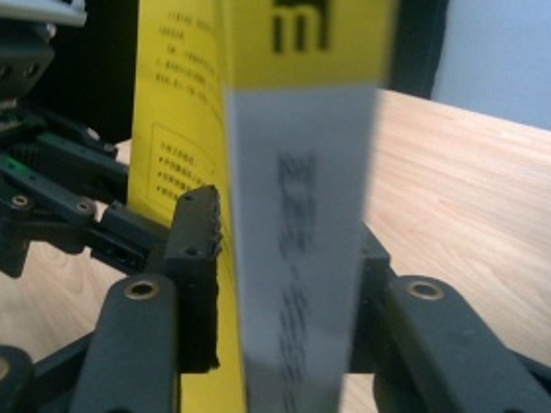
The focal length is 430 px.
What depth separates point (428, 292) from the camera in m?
0.08

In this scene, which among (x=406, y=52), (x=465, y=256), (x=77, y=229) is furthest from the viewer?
(x=406, y=52)

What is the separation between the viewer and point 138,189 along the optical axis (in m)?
0.17

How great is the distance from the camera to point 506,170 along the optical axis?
43.6 centimetres

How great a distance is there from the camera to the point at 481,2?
1.75 meters

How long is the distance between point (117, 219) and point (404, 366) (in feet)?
0.38

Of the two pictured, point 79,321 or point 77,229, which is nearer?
point 77,229

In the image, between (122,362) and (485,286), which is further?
(485,286)

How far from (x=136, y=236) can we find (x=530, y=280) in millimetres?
271

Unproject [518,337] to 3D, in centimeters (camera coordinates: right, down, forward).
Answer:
(14.0, 7.6, 26.9)

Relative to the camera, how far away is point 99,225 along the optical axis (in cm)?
15.5

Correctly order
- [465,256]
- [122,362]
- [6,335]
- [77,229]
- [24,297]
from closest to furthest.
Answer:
[122,362], [77,229], [6,335], [24,297], [465,256]

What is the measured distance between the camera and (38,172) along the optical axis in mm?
186

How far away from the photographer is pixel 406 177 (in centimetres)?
42.7

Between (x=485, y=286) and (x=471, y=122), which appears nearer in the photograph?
(x=485, y=286)

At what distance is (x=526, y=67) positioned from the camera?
170.6 centimetres

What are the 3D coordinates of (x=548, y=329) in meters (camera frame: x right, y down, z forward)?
(0.159, 0.072, 0.275)

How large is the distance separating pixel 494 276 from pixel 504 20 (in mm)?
1735

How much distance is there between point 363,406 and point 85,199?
0.17m

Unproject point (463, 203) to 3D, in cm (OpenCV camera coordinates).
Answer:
(15.8, -0.3, 38.7)

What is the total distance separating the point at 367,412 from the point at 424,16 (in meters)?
1.73

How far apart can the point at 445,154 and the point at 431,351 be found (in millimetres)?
438

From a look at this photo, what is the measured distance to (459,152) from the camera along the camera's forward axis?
18.49 inches
